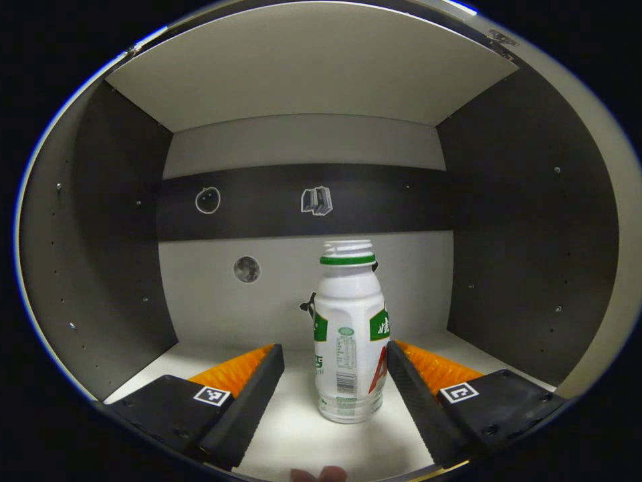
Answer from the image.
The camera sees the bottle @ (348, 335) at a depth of 127 millimetres.
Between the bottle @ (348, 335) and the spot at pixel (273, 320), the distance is 208 millimetres.
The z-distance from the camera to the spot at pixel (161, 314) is 264 millimetres.
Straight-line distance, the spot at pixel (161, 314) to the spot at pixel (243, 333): 150 millimetres.
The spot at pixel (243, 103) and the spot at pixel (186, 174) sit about 158 millimetres from each other.
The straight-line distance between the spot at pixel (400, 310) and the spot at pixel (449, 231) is 173 millimetres.
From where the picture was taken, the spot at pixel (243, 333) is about 298 millimetres away.
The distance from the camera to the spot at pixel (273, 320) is 301 millimetres.
